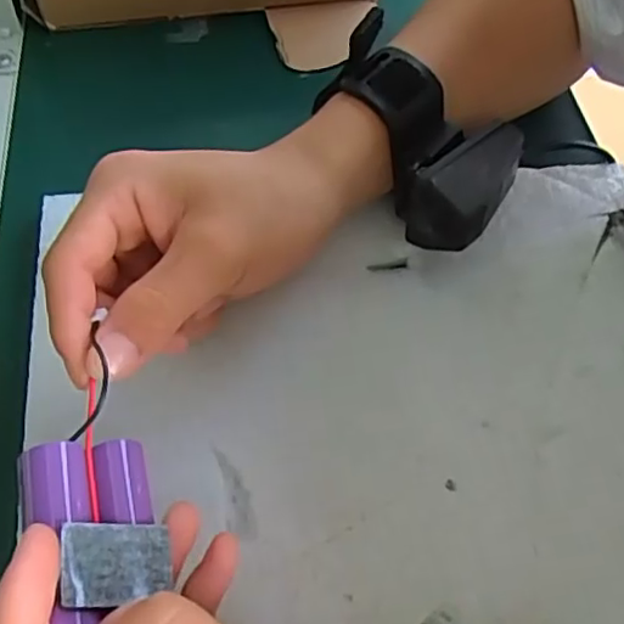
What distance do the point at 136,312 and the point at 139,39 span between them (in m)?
0.23

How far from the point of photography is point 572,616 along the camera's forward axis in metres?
0.25

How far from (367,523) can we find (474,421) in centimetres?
5.7

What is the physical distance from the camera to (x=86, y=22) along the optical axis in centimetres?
37.9

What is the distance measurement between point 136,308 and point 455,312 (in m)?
0.14

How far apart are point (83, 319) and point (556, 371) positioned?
18.3cm

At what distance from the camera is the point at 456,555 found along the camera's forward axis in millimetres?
258

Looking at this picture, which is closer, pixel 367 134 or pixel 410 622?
pixel 410 622

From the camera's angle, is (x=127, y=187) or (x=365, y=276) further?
(x=365, y=276)

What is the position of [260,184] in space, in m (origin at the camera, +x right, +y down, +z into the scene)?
(-0.018, -0.045, 0.245)

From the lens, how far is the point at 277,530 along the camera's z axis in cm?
25.7

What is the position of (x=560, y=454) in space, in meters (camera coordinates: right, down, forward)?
(0.092, 0.052, 0.277)

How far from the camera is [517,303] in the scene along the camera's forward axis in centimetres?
30.6

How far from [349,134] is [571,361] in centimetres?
12.7

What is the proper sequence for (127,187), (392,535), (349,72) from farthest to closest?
1. (349,72)
2. (392,535)
3. (127,187)

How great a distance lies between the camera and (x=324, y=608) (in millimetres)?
246

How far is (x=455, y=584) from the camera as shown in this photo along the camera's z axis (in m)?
0.25

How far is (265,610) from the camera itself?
0.797 ft

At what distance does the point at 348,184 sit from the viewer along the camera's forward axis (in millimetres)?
277

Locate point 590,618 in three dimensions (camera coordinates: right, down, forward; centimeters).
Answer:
(9.2, 10.0, 25.2)

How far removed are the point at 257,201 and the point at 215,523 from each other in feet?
0.37

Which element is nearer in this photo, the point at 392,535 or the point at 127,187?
the point at 127,187

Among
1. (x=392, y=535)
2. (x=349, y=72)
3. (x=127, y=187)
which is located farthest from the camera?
(x=349, y=72)
